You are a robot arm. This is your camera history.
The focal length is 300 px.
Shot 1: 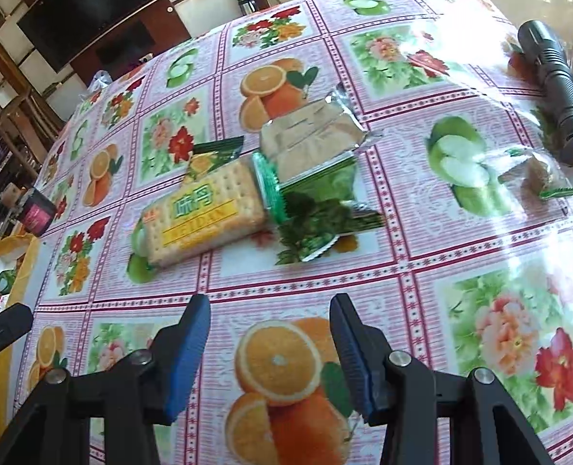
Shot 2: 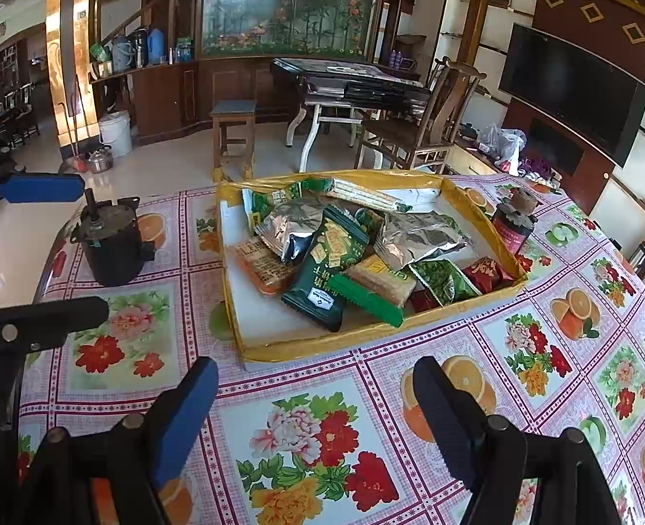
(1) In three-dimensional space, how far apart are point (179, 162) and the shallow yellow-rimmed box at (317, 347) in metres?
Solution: 2.217 meters.
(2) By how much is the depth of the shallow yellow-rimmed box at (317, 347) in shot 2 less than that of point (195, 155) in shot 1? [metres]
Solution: 0.058 meters.
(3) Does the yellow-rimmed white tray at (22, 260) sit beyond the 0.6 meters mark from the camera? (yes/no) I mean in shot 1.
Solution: No.
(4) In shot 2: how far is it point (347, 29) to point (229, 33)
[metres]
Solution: 1.195 meters.
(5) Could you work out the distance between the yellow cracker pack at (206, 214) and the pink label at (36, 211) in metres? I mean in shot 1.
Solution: 0.330 meters.
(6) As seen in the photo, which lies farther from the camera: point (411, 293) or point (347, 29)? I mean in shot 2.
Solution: Point (347, 29).
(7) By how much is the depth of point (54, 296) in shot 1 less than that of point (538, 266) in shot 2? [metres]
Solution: 0.097 meters.
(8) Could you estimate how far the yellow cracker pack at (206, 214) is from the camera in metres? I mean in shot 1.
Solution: 0.186 meters.
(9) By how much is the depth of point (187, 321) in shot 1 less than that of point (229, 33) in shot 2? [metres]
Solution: 1.978 meters.
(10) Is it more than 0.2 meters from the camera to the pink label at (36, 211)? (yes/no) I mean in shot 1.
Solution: Yes.
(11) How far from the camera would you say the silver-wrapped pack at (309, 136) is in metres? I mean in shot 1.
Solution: 0.193 meters.
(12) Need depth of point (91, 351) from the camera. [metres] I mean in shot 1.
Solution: 0.185 meters.
